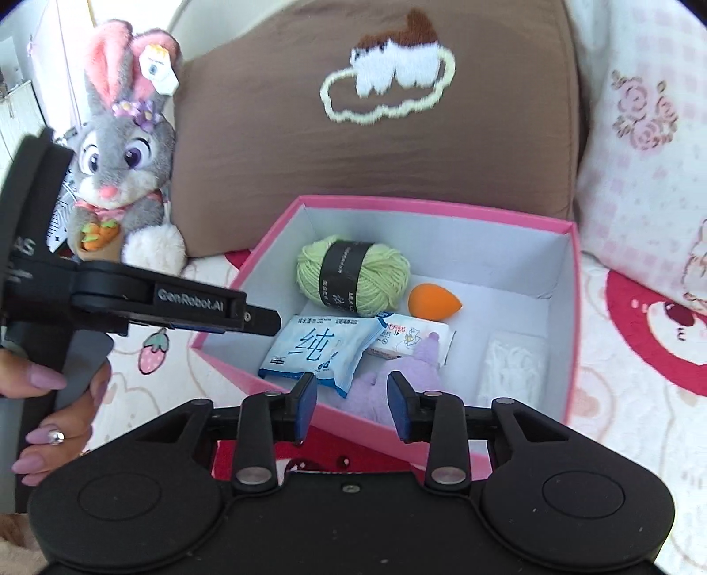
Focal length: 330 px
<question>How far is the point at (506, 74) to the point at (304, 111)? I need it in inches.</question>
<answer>8.8</answer>
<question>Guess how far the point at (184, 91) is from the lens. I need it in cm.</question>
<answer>43.1</answer>
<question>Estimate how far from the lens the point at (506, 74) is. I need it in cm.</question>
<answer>21.5</answer>
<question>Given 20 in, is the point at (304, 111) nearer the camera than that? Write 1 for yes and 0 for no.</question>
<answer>1</answer>
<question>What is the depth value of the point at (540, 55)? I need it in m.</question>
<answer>0.191</answer>
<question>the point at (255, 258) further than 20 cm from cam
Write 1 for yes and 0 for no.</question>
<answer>1</answer>
